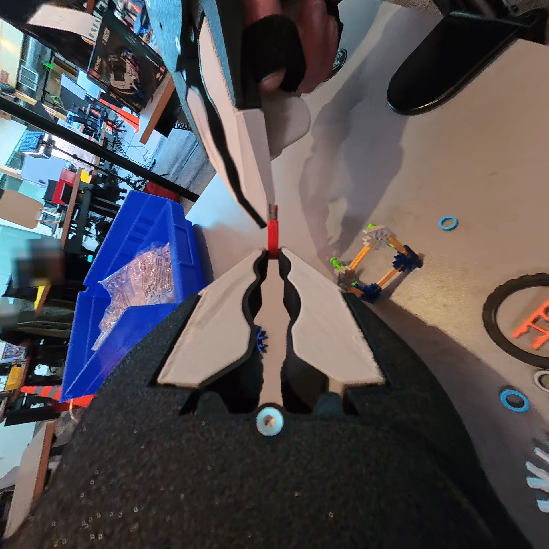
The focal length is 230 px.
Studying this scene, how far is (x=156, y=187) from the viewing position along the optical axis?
227.1cm

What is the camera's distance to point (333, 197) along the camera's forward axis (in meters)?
0.22

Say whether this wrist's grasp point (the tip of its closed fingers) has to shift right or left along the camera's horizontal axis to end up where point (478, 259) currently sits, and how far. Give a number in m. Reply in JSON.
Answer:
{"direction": "right", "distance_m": 0.120}

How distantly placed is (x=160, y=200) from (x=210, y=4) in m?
0.31

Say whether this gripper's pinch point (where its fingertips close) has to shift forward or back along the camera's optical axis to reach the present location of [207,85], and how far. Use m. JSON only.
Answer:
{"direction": "back", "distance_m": 0.023}

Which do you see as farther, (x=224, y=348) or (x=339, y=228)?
(x=339, y=228)

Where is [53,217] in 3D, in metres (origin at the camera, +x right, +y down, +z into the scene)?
(-3.260, -0.844, 3.391)

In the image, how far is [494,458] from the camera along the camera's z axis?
114 millimetres

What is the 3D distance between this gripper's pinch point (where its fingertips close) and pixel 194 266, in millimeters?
199

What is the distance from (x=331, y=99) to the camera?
24.6cm

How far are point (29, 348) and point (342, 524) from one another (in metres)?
4.28

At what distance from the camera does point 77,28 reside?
3.994ft

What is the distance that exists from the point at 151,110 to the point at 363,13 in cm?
130.0

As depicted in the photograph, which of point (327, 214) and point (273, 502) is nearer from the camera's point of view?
point (273, 502)

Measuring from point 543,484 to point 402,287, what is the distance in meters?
0.10

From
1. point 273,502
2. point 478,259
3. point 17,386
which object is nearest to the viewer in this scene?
point 273,502

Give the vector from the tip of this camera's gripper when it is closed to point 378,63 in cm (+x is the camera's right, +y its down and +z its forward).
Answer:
(9.7, -18.1, 6.3)

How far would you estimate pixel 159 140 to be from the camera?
11.740ft

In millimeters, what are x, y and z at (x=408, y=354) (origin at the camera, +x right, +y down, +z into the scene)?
(41, 25, 70)

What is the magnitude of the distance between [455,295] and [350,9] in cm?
33.0

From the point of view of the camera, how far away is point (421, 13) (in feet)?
0.64

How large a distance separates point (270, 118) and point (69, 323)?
12.083 ft

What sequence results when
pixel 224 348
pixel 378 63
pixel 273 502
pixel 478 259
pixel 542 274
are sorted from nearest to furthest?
pixel 273 502
pixel 224 348
pixel 542 274
pixel 478 259
pixel 378 63

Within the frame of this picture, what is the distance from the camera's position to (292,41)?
0.12 meters

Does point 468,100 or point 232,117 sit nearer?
point 232,117

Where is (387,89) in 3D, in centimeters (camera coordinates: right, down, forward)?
(9.6, -15.7, 19.5)

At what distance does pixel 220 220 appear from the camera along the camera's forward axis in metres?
0.35
